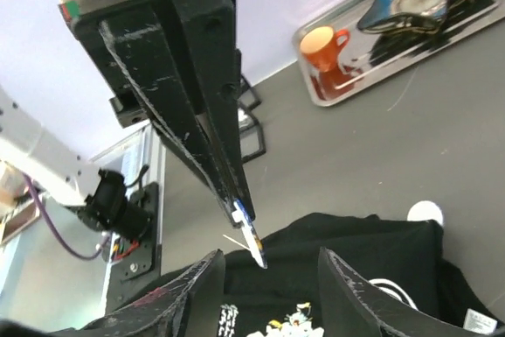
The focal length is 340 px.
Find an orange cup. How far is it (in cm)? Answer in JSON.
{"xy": [321, 46], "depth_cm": 56.0}
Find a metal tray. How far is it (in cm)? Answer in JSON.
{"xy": [371, 58], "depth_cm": 57.6}
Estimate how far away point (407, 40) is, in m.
0.55
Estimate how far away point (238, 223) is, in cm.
19.8
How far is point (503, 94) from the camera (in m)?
0.43
